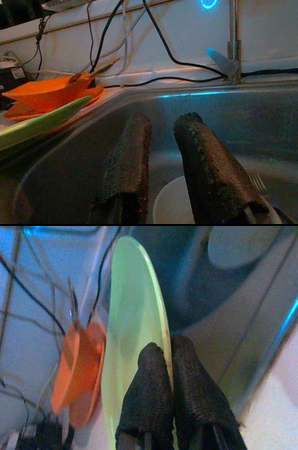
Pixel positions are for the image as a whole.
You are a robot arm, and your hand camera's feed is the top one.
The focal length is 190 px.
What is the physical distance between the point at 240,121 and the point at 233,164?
14.19 inches

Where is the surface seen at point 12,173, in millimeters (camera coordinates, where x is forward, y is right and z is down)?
(207, -154, 71)

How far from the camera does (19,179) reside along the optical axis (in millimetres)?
201

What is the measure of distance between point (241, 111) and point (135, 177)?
37.5cm

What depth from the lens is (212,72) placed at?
45.3 cm

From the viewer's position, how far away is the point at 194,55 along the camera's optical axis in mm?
464

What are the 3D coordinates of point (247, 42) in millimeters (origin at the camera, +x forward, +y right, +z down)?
(423, 224, -154)

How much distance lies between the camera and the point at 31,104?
37.2 cm

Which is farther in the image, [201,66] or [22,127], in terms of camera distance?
[201,66]

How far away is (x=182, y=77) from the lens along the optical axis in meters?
0.486

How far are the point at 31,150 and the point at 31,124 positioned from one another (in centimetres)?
10.1

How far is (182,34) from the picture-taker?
45.5 cm

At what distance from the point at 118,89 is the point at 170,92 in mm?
175

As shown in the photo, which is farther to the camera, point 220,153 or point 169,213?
point 169,213

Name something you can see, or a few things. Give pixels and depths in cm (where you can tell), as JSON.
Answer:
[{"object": "blue glowing ring", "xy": [209, 3]}, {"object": "sink", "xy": [278, 121], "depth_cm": 35.8}]

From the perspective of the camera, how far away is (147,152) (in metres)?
0.072

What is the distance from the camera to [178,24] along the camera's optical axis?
451mm

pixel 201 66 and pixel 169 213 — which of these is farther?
pixel 201 66
